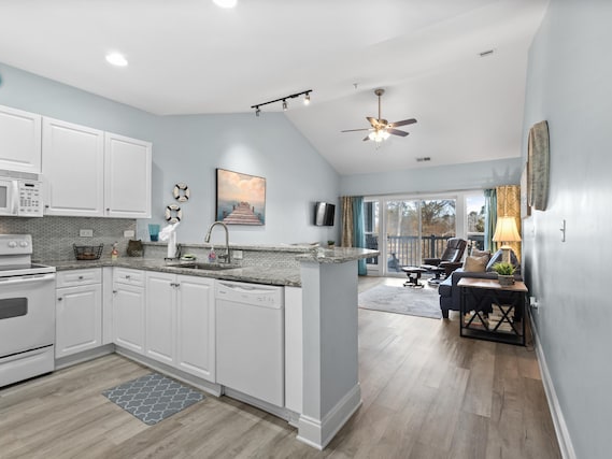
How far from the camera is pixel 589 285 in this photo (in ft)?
4.74

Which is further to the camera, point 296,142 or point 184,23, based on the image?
point 296,142

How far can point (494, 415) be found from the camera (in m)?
2.10

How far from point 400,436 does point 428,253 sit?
651 cm

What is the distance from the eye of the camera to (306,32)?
2.66m

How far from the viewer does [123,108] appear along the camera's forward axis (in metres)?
3.86

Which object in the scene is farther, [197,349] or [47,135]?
[47,135]

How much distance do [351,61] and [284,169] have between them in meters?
3.35

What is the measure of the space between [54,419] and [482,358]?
337cm

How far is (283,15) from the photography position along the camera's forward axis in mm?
2404

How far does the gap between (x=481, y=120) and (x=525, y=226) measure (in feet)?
6.98

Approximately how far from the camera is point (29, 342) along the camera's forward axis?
2.53 m

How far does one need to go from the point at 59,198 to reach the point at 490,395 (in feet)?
13.0

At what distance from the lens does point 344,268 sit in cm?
208

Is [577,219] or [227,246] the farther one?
[227,246]

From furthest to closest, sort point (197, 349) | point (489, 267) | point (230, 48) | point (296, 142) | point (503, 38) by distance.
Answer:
point (296, 142) → point (489, 267) → point (503, 38) → point (230, 48) → point (197, 349)

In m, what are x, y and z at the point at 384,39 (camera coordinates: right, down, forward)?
(0.71, -1.73, 2.96)

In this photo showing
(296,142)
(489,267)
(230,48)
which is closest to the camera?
(230,48)

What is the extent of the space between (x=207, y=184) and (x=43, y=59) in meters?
2.41

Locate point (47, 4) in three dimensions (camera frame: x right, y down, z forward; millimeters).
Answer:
(-1726, -1503, 2143)

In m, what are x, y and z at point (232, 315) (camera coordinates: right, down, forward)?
(-0.48, 0.57, 2.14)

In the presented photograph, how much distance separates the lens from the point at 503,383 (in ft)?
8.35

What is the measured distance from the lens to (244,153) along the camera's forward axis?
567 centimetres
